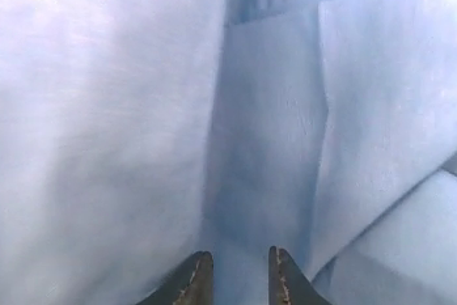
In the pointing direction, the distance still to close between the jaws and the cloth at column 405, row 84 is 0.044 m.
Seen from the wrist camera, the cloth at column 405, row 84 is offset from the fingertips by 0.050 m to the right.
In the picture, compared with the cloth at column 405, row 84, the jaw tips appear lower.
